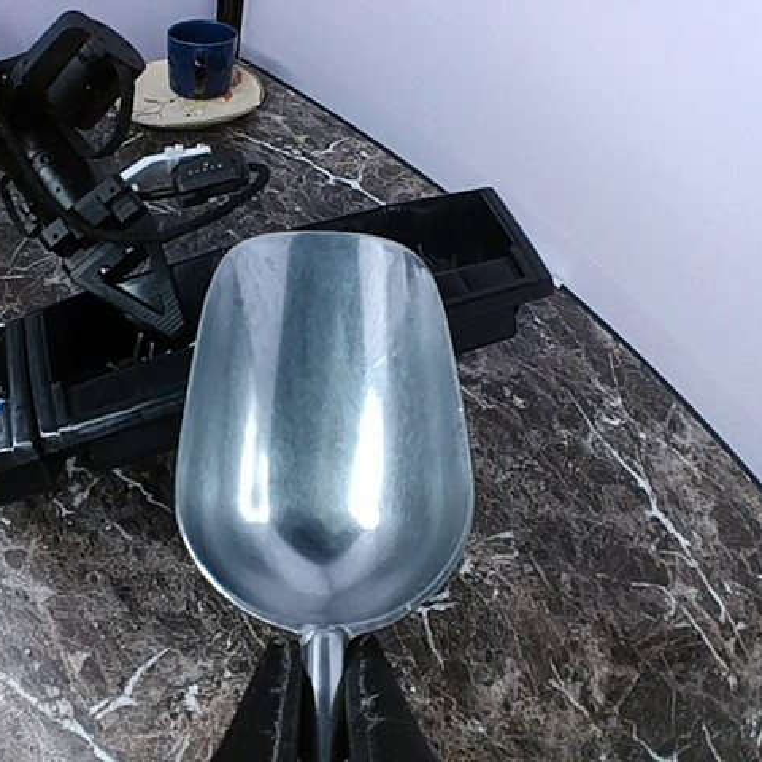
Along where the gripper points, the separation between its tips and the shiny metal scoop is 29 mm.
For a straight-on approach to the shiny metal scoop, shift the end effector 1 mm to the right and 25 mm up.
